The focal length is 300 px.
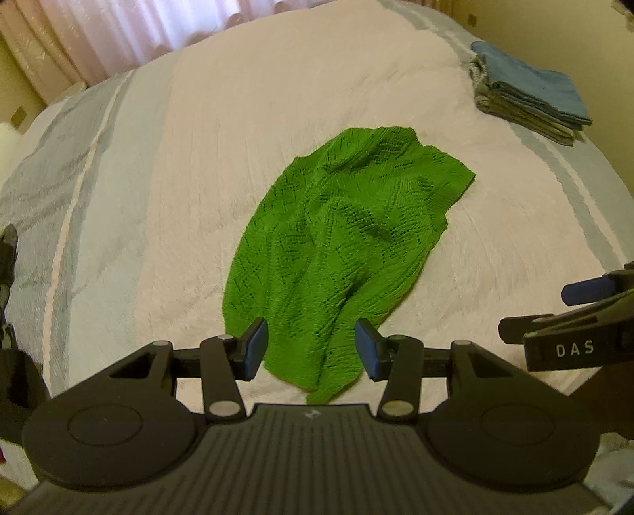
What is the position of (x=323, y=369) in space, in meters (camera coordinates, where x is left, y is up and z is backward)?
(-0.014, -0.150, -0.367)

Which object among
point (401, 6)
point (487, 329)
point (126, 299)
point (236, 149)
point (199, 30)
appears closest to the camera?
point (487, 329)

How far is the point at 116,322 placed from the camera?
1.465ft

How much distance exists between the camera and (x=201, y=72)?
0.798 metres

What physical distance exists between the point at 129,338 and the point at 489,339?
1.887ft

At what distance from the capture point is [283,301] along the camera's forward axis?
1.289 ft

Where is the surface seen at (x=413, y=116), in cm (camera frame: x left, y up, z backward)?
(-22.4, 30.3, -58.8)

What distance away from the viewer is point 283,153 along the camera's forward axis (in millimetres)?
570

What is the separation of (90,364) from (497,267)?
28.79 inches

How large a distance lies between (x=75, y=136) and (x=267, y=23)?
0.826 meters

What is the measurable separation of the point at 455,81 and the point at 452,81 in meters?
0.011

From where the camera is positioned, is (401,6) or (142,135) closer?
(142,135)

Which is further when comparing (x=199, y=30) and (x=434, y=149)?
(x=199, y=30)

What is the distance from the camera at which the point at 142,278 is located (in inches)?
18.92

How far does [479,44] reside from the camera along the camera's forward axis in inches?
21.88

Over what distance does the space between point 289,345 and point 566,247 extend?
1.694 feet

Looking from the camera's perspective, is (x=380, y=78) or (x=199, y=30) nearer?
(x=380, y=78)

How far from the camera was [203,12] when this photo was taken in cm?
105.7

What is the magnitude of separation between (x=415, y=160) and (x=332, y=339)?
34.0 centimetres

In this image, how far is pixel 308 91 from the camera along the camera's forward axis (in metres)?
0.661

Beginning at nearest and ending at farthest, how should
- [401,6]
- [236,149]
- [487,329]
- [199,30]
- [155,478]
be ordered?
[155,478], [487,329], [236,149], [401,6], [199,30]

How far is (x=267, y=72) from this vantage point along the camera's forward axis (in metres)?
0.731

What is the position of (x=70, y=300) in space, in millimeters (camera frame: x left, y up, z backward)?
(521, -101, -480)
